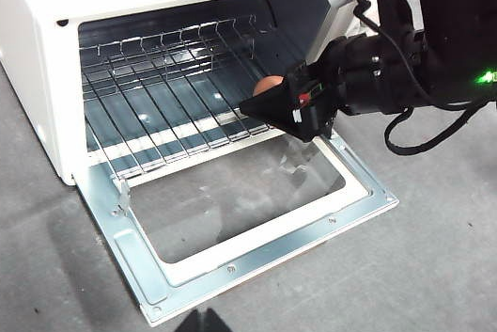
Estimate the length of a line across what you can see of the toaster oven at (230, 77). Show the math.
Physical size: about 31.8 cm
Edges: (54, 165), (349, 19)
Size in the image = sqrt((349 - 54)^2 + (165 - 19)^2) = 329 px
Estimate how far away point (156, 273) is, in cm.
36.0
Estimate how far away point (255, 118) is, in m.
0.46
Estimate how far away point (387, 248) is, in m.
0.47
